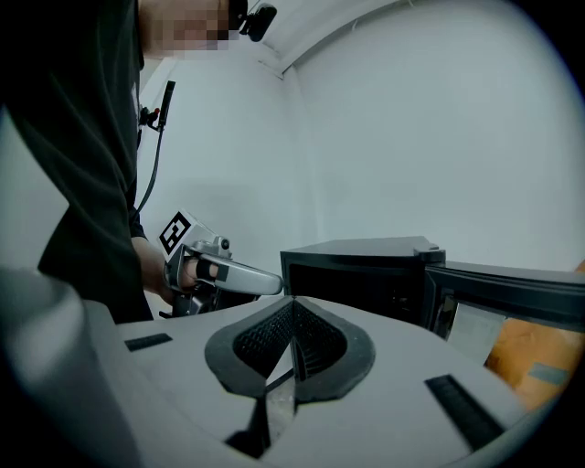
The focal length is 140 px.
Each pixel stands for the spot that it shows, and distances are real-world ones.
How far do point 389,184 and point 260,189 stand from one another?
2.263 ft

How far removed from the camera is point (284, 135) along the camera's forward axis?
3.017ft

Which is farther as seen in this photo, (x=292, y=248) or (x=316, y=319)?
(x=292, y=248)

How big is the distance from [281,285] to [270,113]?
1.184m

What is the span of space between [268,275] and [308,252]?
0.204m

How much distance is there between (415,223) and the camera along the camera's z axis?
20.73 inches

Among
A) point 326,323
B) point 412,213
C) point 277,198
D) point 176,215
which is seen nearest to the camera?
point 326,323

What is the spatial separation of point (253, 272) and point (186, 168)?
0.659m

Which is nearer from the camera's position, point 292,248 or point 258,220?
point 258,220

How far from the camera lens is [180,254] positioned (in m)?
0.143

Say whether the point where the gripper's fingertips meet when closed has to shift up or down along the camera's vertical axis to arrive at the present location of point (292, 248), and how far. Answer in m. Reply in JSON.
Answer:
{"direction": "down", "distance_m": 0.058}

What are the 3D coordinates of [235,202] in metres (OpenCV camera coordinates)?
(-0.295, -0.144, 0.658)

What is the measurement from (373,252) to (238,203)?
0.635 metres

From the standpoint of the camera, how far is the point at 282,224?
0.843 metres

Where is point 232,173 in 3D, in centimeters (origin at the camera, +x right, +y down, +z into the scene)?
(-31.9, -30.2, 65.6)

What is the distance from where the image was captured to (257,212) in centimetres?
73.6

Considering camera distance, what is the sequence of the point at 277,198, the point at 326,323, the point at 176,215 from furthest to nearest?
the point at 277,198, the point at 176,215, the point at 326,323

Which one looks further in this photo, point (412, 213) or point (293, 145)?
point (293, 145)

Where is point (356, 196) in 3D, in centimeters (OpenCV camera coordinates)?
(34.5, -18.6, 70.5)

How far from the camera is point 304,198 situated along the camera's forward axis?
0.923 m

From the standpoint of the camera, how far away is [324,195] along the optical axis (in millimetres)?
829

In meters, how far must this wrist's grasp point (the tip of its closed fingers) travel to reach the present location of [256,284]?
0.053

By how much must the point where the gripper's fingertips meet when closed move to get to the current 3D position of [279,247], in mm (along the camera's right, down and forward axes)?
(-79, 44, 701)

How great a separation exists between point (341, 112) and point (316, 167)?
418mm

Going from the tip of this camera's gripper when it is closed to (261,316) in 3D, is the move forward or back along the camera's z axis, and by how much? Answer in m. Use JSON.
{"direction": "back", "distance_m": 0.032}

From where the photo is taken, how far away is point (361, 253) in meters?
0.256

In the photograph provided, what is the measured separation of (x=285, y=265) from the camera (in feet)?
1.308
